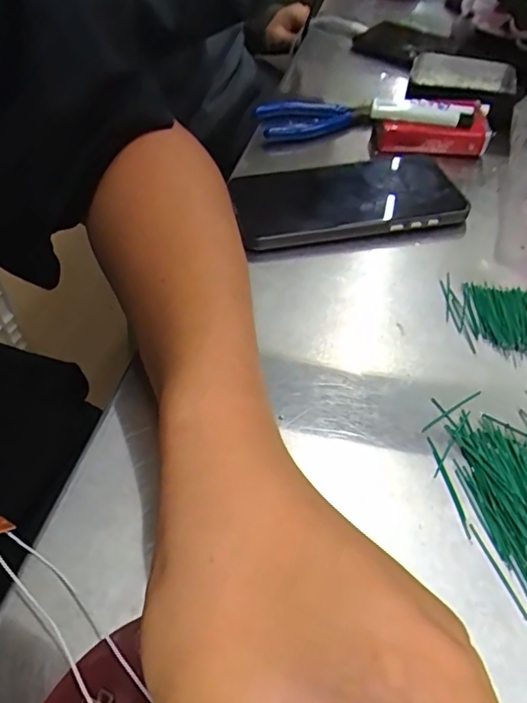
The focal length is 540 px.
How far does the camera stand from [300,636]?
0.443 feet

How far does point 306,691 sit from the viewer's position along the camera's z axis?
0.135 metres

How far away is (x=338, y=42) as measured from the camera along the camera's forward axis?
606mm

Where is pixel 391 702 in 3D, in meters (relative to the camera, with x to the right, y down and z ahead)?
(0.031, 0.085, 0.130)

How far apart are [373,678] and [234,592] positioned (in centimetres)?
3.9

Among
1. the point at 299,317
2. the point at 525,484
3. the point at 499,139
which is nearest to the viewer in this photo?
the point at 525,484

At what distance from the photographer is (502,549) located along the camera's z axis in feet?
0.762

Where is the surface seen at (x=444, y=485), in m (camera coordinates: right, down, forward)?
(0.085, 0.063, 0.252)

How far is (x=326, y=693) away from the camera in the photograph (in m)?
0.134

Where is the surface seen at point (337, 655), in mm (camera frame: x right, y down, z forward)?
(19, 76, 134)

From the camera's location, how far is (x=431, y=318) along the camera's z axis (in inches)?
12.74

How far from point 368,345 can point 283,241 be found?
98mm

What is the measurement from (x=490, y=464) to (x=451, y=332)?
0.291 ft

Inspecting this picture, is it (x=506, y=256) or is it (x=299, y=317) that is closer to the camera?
(x=299, y=317)

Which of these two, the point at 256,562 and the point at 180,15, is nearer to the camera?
the point at 256,562

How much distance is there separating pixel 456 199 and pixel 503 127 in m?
0.152

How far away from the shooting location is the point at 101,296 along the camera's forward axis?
0.898 meters

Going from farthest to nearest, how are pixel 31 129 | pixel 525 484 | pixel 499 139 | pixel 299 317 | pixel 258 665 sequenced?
pixel 499 139 > pixel 299 317 > pixel 31 129 > pixel 525 484 > pixel 258 665

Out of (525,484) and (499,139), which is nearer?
(525,484)

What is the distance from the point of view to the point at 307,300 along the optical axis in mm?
327

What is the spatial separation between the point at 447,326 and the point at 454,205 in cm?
10.5

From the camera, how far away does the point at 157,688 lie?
138 mm

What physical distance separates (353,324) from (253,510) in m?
0.184
